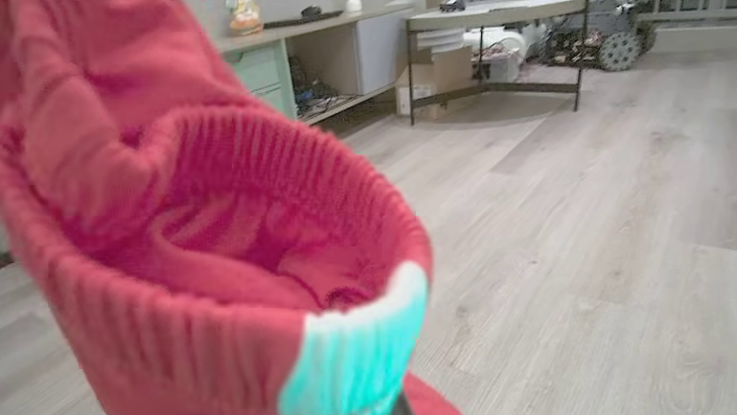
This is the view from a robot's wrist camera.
Is the gap between the camera and the surface at (728, 252) smaller than 3 m? Write 1 for yes and 0 for no.
1
I need to know if the surface at (329, 10) is closer than 4.2 m to the camera. Write 1 for yes and 0 for no.
1
The surface at (427, 199) vs the surface at (308, 107), which is nearer the lens?
The surface at (427, 199) is nearer.
